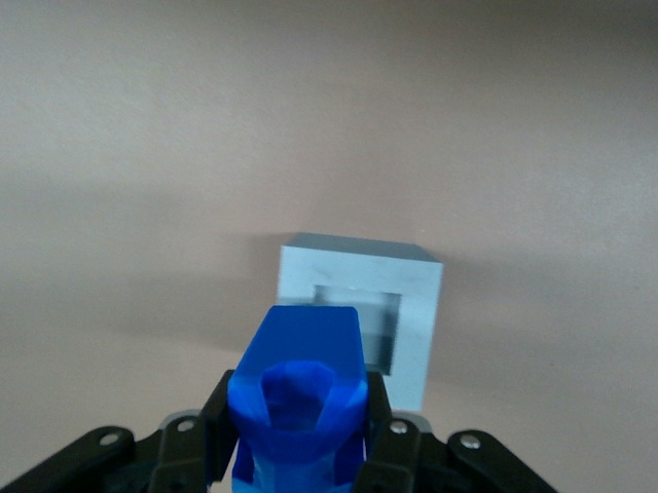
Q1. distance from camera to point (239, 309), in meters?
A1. That's 0.304 meters.

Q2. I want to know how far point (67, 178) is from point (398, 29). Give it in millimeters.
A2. 263 millimeters

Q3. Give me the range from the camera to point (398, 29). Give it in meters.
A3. Close to 0.276 meters.

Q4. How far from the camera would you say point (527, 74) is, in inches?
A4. Its depth is about 11.0 inches.

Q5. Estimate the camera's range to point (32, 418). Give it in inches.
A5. 12.4 inches from the camera.

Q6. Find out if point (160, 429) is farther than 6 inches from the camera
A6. No

